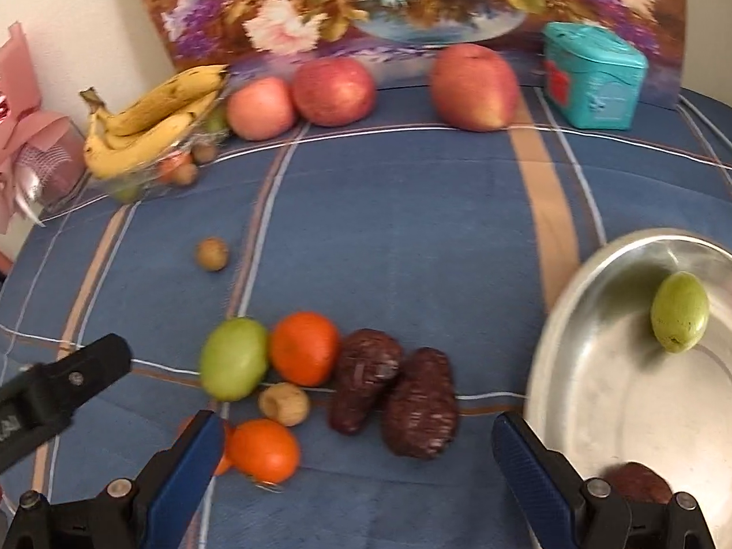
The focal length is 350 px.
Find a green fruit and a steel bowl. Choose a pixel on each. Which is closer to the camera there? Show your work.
Green fruit: pixel (233, 357), depth ~ 18.3 cm
Steel bowl: pixel (618, 393), depth ~ 14.9 cm
Comparison: 14.9 < 18.3
Closer to the camera: steel bowl
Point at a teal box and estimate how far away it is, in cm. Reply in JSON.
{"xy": [595, 75], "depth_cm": 17.9}
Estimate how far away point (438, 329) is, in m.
0.19
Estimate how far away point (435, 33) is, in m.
0.25
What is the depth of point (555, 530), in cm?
6.2
